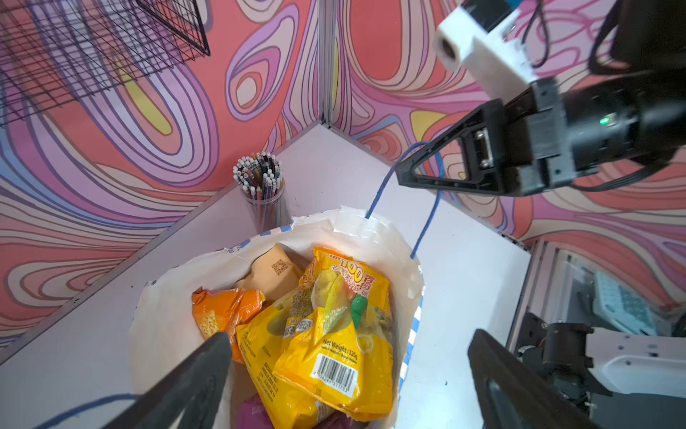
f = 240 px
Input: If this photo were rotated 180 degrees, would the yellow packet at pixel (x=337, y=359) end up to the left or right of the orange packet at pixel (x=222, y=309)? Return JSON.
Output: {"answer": "left"}
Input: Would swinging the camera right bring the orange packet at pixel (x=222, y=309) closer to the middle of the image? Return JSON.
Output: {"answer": "no"}
